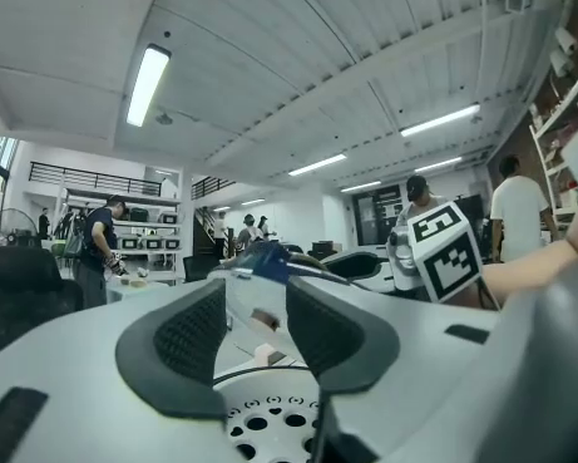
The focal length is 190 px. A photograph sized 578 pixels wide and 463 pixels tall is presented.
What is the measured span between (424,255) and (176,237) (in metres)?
3.236

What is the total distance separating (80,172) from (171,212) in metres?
5.726

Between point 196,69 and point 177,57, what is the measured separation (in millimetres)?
238

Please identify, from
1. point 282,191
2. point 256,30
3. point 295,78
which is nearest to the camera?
point 256,30

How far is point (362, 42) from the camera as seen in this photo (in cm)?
120.0

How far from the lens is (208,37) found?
95.1 cm

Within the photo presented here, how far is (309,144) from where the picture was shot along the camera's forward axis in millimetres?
3316

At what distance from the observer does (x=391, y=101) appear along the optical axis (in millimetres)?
2145

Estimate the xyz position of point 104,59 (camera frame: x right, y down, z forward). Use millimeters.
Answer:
(-1646, -1494, 736)

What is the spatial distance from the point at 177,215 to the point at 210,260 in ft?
3.391

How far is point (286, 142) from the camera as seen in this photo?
10.206 ft

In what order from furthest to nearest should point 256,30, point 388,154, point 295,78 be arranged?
point 388,154 > point 295,78 > point 256,30

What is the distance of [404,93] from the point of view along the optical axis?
1970 millimetres

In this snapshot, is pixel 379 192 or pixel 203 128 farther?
pixel 379 192

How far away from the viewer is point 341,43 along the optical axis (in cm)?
121.6

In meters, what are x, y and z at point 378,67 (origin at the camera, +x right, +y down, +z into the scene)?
(0.988, -1.580, 1.409)

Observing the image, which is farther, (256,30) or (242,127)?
(242,127)

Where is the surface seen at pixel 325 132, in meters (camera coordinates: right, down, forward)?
(0.663, -1.640, 2.908)

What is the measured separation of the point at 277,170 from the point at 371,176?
107.71 inches

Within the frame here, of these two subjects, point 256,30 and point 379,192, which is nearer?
point 256,30

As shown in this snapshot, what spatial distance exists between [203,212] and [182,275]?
3155mm

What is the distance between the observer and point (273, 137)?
9.481ft

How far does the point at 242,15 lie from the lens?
831mm
